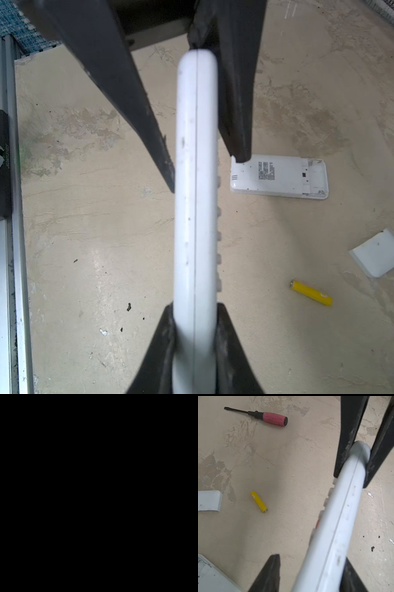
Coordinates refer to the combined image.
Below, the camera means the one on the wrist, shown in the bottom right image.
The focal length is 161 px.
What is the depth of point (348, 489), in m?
0.089
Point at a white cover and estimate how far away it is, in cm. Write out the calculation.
Pixel: (204, 501)
Edges: (203, 490), (204, 510)
Size in pixels = sqrt((204 - 203)^2 + (510 - 490)^2) = 20 px
True size ≈ 3.5 cm
Distance = focal length * true size / size in pixels = 161 * 3.5 / 20 = 28.2 cm
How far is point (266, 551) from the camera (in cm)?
26.3
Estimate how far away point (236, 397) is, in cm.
41.7
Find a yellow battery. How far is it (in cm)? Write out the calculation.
Pixel: (259, 502)
Edges: (251, 491), (265, 511)
Size in pixels = sqrt((265 - 251)^2 + (511 - 491)^2) = 24 px
True size ≈ 4.4 cm
Distance = focal length * true size / size in pixels = 161 * 4.4 / 24 = 29.5 cm
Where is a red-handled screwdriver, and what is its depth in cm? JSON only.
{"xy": [260, 416], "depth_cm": 37.3}
